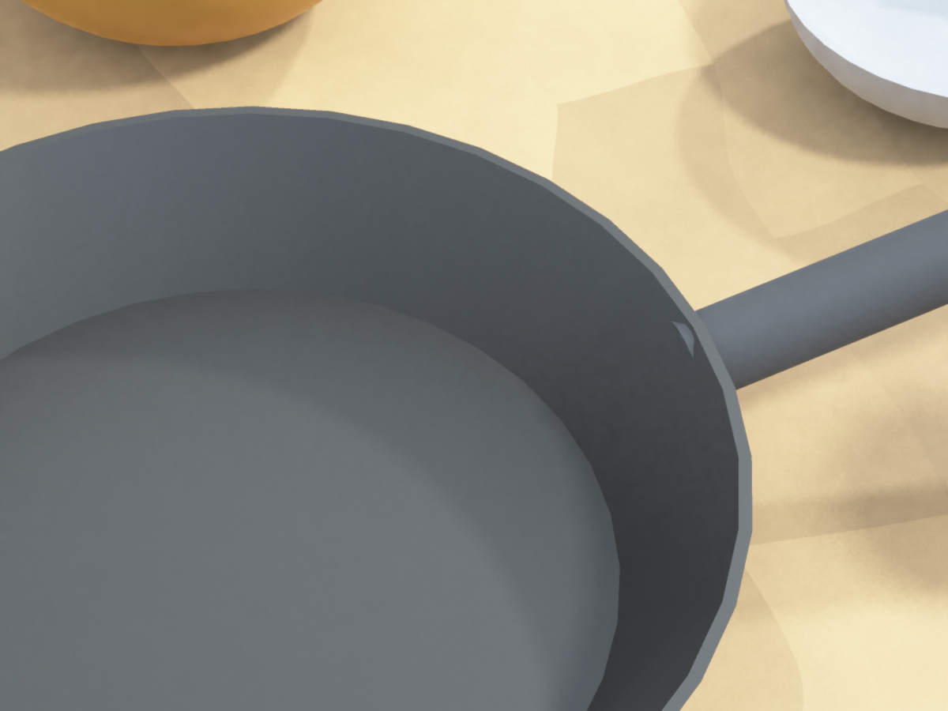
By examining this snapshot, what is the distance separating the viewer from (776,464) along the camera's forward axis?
51.5 centimetres

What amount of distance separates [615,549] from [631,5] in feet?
0.716

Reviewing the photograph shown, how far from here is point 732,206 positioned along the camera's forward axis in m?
0.580

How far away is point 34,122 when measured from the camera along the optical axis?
0.602 metres

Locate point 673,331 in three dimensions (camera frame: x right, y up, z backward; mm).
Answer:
(48, 6, -490)

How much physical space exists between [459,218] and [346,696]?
13.5 cm

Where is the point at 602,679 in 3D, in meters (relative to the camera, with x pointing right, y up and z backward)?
(0.029, -0.074, -0.466)

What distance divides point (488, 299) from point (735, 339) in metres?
0.076

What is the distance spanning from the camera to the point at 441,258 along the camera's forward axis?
53.6cm

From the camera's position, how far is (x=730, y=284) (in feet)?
1.832

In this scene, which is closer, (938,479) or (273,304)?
(938,479)

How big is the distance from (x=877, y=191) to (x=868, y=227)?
0.052 ft

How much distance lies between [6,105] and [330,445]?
170 millimetres

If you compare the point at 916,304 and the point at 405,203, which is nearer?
the point at 916,304

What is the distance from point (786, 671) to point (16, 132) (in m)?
0.278

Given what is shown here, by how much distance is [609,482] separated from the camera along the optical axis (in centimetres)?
50.1

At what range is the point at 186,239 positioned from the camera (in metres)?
0.544

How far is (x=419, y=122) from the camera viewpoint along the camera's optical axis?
0.603m

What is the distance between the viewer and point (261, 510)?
49.8 cm

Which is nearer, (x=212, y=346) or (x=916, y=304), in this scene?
(x=916, y=304)

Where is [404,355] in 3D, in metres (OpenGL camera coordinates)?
(-0.018, 0.000, -0.534)
